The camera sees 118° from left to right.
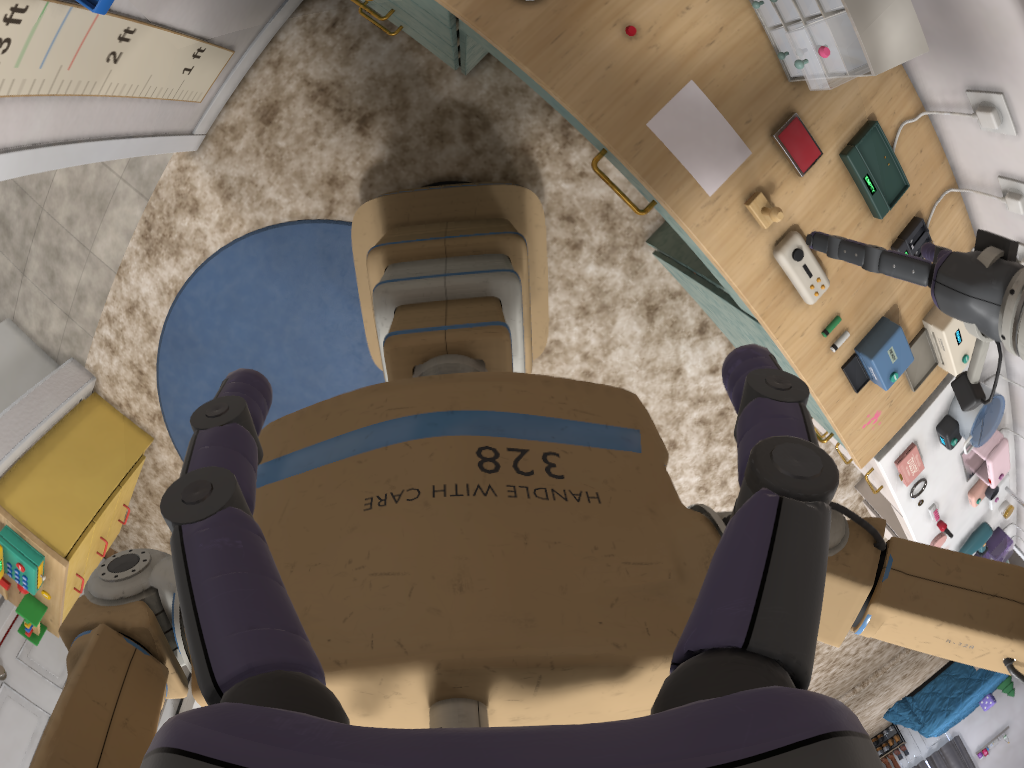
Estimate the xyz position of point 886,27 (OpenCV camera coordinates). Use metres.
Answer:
(0.478, -0.455, 0.385)

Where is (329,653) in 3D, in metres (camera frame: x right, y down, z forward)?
(-0.112, 0.165, 0.258)

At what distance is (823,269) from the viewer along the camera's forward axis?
746 mm

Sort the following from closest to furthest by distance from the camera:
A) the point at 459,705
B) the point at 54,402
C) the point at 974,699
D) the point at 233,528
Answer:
the point at 233,528 → the point at 459,705 → the point at 54,402 → the point at 974,699

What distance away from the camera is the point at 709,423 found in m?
1.804

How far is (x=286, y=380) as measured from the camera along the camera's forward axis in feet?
5.114

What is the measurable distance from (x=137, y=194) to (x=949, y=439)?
2486 mm

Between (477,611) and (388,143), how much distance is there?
4.357 ft

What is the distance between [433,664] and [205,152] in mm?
1560

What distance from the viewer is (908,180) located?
2.210 feet

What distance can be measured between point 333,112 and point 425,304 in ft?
2.743

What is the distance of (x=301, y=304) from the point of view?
1.448 meters

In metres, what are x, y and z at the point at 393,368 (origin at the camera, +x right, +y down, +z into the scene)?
(-0.167, -0.022, 0.684)

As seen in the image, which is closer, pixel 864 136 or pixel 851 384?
pixel 864 136

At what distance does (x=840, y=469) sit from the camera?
2.024 meters

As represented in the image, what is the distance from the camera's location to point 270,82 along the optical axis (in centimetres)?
113.4

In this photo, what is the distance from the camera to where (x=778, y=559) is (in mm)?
63

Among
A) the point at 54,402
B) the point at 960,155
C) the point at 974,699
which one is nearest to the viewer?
the point at 960,155

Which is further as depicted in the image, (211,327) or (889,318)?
(211,327)

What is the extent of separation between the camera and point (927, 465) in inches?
40.42

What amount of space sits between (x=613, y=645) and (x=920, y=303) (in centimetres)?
102.0

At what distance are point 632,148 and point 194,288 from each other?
1421 millimetres

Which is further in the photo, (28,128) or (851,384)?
(851,384)
